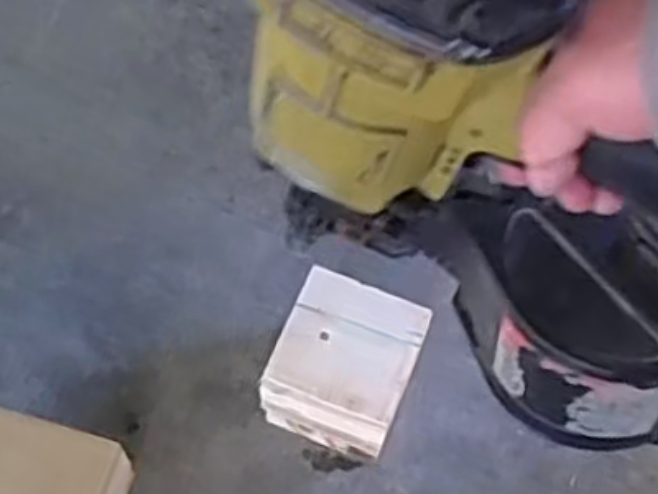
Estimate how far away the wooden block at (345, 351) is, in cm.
69.4
